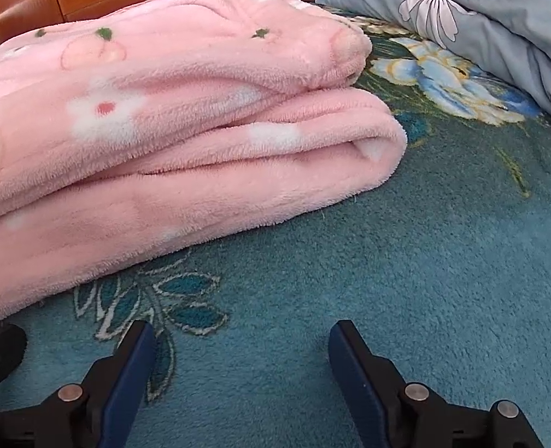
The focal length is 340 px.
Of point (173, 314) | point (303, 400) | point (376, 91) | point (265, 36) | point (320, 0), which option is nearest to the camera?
point (303, 400)

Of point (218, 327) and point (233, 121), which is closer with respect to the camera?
point (218, 327)

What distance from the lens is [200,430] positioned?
3.54 inches

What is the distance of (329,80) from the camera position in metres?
0.15

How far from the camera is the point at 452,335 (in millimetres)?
111

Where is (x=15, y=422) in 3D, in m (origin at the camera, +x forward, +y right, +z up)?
(0.052, -0.062, -0.048)

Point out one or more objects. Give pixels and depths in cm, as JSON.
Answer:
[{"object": "teal blanket", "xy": [461, 302], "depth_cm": 12.1}]

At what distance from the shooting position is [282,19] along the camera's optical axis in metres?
0.17

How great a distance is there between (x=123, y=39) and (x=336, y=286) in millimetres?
189

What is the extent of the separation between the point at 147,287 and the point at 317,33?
14.0 cm

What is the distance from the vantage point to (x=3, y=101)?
4.34 inches

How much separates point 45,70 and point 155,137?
107 mm

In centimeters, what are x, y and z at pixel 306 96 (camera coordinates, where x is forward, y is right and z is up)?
(15.1, 1.6, 6.0)

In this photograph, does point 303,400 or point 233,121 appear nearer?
point 303,400

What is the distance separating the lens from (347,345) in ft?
0.31

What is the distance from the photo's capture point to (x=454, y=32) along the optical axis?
0.31 m

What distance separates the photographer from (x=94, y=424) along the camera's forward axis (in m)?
0.06
